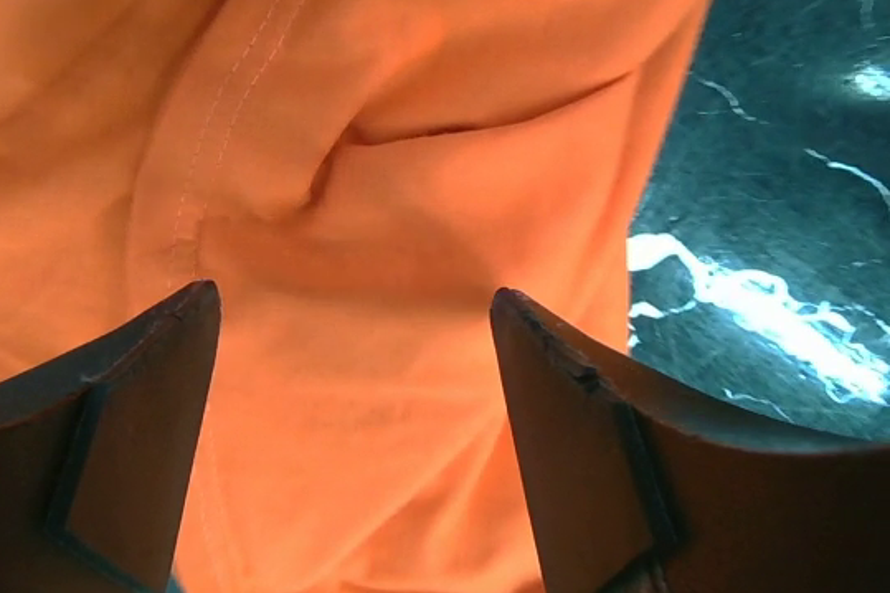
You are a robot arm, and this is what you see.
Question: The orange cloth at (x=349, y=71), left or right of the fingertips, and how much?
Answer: 0.002 m left

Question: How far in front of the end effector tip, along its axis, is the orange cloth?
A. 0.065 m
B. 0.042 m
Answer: B.

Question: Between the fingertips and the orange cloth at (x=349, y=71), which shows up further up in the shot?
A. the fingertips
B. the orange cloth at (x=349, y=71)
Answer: B.

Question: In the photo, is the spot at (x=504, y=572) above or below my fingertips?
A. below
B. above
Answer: A.

